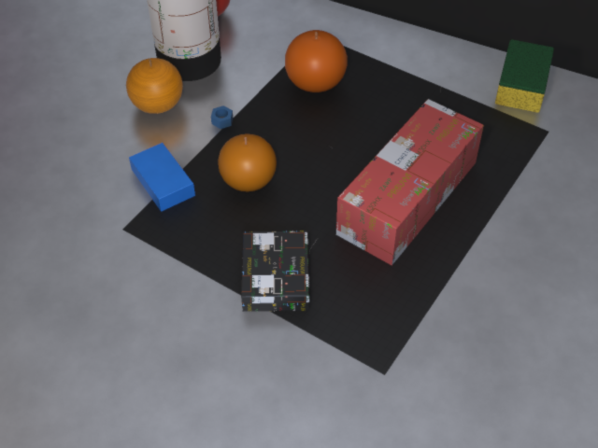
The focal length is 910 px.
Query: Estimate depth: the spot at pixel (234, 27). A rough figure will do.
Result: The camera is 1291mm from the spot at pixel (234, 27).
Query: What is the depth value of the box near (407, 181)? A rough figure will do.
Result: The depth is 1014mm.
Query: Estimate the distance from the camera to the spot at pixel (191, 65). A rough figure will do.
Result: About 1201mm.
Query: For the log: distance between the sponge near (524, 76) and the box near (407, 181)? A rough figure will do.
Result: It comes to 268mm.
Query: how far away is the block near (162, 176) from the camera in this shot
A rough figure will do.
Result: 1080mm, roughly.
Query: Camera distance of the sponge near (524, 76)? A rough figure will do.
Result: I'd say 1166mm.
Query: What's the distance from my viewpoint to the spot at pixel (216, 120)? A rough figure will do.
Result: Depth: 1155mm.
